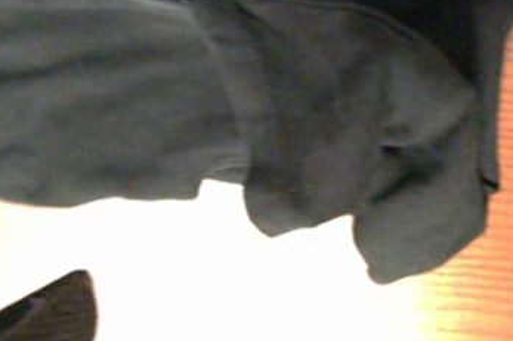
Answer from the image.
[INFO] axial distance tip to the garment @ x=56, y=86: 10.6cm
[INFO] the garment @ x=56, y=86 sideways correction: left by 10.1cm
